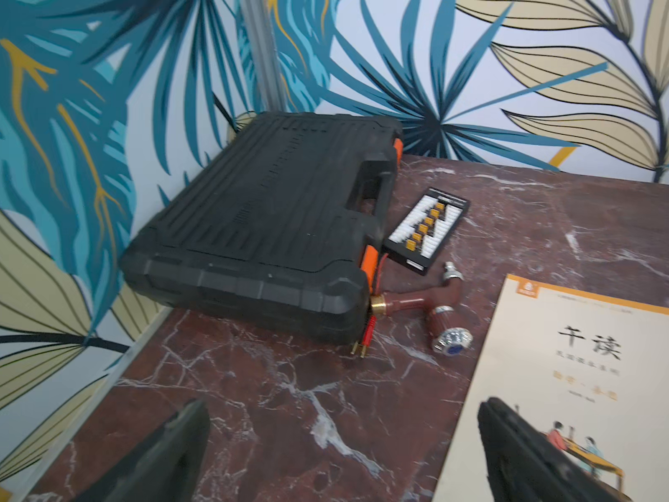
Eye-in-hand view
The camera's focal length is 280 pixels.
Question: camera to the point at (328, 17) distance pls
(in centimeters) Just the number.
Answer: 44.7

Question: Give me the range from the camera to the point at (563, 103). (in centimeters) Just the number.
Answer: 41.7

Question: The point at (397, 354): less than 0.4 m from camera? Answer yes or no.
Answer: yes

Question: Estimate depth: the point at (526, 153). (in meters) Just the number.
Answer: 0.479

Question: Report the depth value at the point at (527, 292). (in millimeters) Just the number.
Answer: 319

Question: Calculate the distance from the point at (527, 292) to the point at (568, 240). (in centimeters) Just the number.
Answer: 11.6

